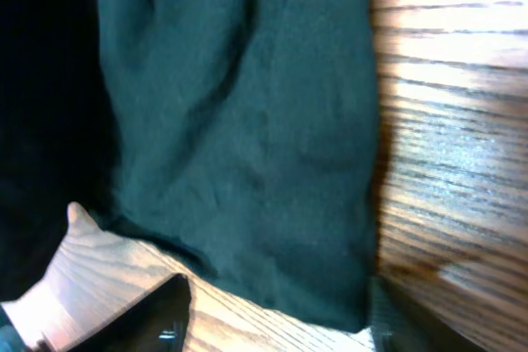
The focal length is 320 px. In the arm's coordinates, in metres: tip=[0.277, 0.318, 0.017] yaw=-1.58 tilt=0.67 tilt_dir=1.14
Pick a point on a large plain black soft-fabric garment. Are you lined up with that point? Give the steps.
Large plain black soft-fabric garment: pixel (240, 76)
Spot straight below the gripper: (309, 267)
Error right in the image ≈ -0.030 m
Error up in the image ≈ 0.066 m
Image right, in the arm's axes = (cos(yaw), sin(yaw)) = (cos(-1.58), sin(-1.58)) = (-0.009, -1.000)
Image up, in the arm's axes = (-sin(yaw), cos(yaw)) = (1.000, -0.009)
Move = error right × image right + error up × image up = -0.030 × (-0.009, -1.000) + 0.066 × (1.000, -0.009) = (0.066, 0.029) m
Target = tip + move = (0.277, 0.318) + (0.066, 0.029) = (0.343, 0.347) m
Distance to move = √(0.066² + 0.029²) = 0.072 m
Lined up (within 0.02 m)? 0.072 ≥ 0.02, so no
